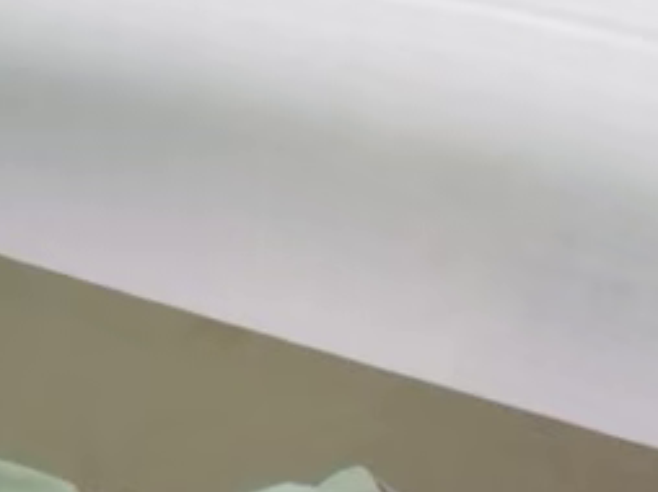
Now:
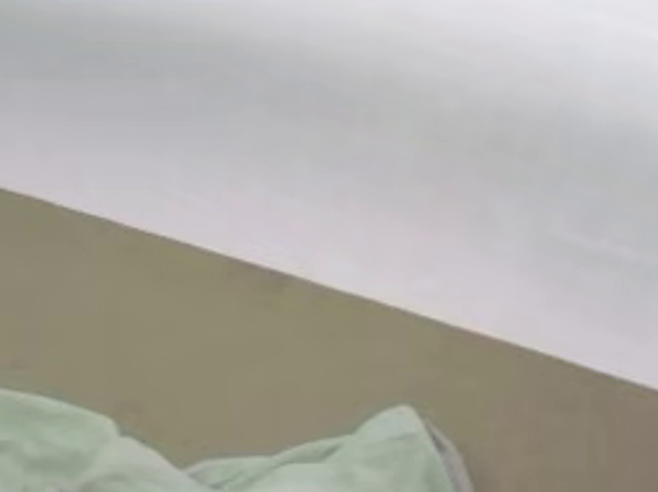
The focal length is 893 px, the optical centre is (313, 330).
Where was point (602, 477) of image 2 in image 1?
out of view
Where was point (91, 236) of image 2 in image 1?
[53, 294]
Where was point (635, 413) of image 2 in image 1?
[590, 461]
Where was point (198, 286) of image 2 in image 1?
[157, 343]
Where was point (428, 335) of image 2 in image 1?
[384, 388]
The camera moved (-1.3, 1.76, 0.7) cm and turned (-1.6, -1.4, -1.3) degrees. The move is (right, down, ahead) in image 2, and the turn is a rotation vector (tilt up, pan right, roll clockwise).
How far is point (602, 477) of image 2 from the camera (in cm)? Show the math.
Same point in image 1: out of view, so can't triangulate
Depth: about 41.2 cm
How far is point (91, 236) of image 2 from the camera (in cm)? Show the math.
Same point in image 1: (53, 294)
Lens distortion: too large to triangulate
Depth: about 56.0 cm
